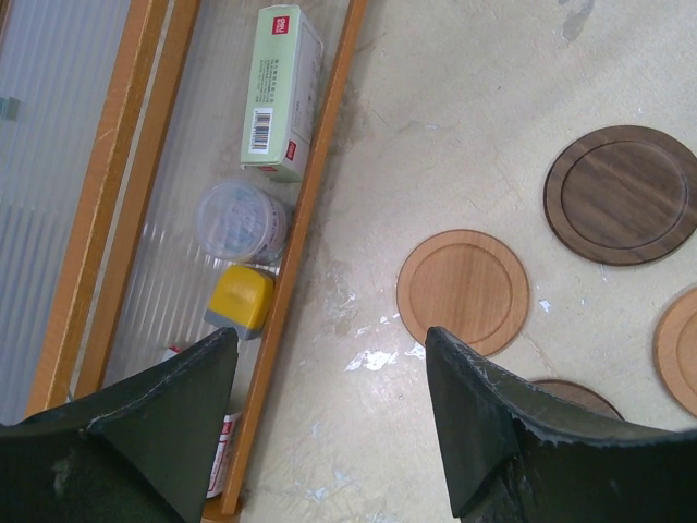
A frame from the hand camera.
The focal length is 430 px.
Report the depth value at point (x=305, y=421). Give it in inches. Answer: 13.0 in
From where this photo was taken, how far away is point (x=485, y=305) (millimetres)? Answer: 288 mm
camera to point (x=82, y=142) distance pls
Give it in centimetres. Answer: 22.2 cm
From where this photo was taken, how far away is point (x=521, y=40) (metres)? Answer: 0.299 m
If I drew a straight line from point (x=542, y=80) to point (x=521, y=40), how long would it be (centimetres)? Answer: 3.4 cm
